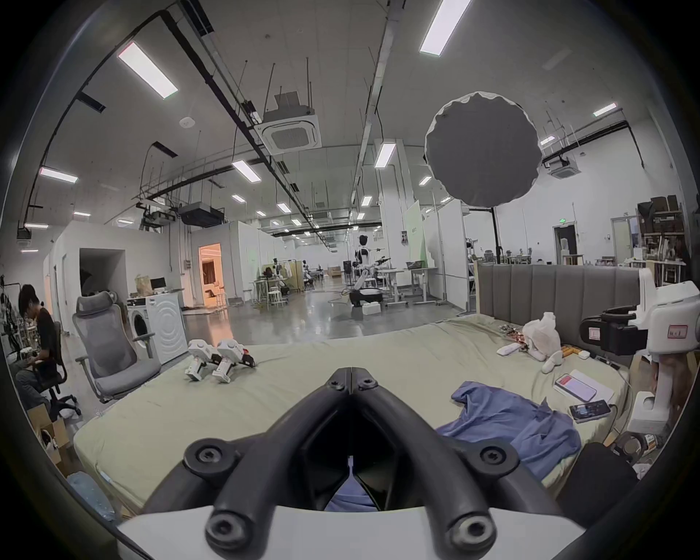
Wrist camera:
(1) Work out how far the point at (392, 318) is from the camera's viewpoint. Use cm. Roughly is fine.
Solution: 334 centimeters
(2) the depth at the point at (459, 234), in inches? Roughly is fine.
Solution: 111 inches
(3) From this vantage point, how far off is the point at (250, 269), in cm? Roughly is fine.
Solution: 720 centimeters
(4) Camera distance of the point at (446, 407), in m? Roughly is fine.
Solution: 0.49 meters
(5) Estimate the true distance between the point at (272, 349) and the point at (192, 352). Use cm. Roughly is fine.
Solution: 47 centimeters
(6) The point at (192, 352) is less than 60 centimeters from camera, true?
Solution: no
